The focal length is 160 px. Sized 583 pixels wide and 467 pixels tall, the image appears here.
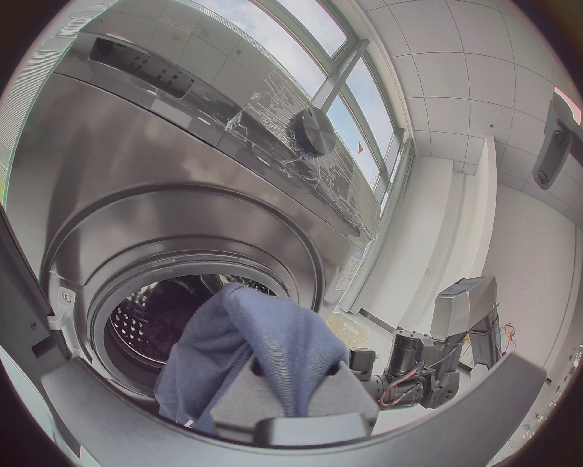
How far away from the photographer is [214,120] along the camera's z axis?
105 mm

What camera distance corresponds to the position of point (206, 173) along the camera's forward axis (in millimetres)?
119

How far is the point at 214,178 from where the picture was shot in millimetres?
125

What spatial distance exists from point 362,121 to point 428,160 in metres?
1.678

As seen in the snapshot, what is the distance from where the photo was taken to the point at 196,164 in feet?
0.367

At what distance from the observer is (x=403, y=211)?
205.9 cm

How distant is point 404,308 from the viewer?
1743 mm

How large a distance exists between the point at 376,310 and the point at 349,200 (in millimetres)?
2360

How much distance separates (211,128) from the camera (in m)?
0.107

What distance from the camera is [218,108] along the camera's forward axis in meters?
0.102

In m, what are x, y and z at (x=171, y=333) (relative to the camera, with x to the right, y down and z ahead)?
(-0.290, 0.244, 0.282)

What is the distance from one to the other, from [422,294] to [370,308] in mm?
785

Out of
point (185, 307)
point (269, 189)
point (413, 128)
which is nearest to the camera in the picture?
point (269, 189)

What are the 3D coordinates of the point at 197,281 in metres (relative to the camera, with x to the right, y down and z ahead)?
(-0.278, 0.146, 0.417)

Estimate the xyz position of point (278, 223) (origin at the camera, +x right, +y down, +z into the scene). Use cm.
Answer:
(-1.5, -1.1, 19.1)

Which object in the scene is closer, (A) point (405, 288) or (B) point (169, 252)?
(B) point (169, 252)

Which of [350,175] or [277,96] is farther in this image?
[350,175]

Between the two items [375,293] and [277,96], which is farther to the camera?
[375,293]

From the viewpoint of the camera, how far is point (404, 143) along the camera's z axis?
6.378ft

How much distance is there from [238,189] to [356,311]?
2427 mm

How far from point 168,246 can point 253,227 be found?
0.091 metres

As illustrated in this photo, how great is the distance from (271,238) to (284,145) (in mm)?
109

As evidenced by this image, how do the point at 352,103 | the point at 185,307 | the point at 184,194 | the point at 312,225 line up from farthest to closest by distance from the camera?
the point at 352,103 > the point at 185,307 > the point at 312,225 > the point at 184,194
